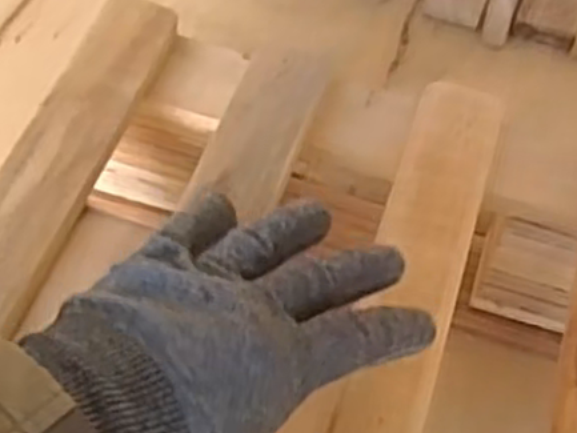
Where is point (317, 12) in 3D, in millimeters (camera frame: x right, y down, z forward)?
(23, -166, 797)

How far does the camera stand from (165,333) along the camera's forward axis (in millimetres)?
327

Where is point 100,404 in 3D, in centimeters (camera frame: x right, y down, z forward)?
(-6.3, 6.3, 30.8)

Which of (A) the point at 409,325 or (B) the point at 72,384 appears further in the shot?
(A) the point at 409,325

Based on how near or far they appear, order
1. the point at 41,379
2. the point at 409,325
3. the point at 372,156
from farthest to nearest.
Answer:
the point at 372,156 → the point at 409,325 → the point at 41,379

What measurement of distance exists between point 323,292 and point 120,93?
21.3 centimetres

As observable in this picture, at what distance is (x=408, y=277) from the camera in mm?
479

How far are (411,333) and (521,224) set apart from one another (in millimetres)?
191

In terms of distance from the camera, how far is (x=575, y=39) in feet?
2.611

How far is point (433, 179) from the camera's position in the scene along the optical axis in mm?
514

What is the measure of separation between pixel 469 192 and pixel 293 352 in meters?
0.205

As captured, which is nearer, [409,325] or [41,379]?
[41,379]

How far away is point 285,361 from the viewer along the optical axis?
1.119 feet

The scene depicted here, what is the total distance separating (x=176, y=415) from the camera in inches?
12.46

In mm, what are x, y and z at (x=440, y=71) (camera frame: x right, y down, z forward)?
(118, -112, 766)

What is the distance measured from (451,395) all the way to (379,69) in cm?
27.9

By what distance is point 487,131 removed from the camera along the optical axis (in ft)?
1.803

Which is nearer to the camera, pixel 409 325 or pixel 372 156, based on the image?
pixel 409 325

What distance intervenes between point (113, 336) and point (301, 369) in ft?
0.232

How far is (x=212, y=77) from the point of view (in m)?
0.581

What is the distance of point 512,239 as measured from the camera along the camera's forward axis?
0.560 meters

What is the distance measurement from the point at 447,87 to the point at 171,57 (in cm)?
16.4

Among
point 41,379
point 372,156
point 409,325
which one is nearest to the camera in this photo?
point 41,379
